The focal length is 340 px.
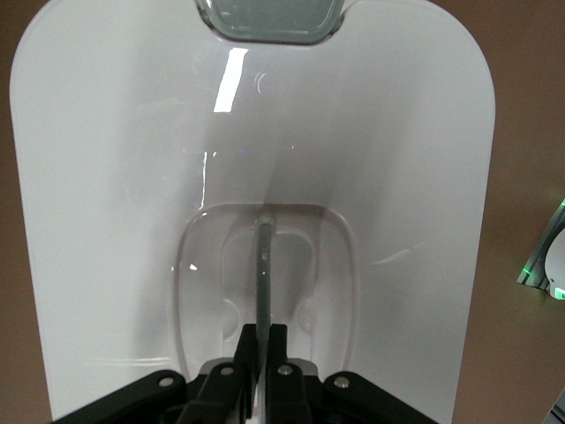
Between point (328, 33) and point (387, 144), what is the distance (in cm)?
6.5

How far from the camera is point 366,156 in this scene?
19.0 cm

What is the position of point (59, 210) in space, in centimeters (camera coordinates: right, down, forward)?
(-11.3, -0.3, 17.0)

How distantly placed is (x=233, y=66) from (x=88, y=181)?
93 millimetres

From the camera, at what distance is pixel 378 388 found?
10.7 cm

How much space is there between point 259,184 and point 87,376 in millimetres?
144

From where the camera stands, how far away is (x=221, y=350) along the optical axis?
19.4cm

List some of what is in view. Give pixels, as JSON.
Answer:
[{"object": "clear handle", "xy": [263, 283]}]

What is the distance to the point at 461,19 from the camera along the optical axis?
332 millimetres

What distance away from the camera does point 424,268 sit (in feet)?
0.68

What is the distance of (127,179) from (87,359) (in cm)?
10.3

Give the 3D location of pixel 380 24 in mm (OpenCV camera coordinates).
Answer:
(47, -95, 168)

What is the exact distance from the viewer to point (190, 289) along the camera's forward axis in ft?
0.64

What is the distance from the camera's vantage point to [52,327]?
0.598ft

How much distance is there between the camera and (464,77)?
177 mm

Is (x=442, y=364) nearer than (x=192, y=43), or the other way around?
(x=192, y=43)

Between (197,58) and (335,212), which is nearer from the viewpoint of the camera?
(197,58)
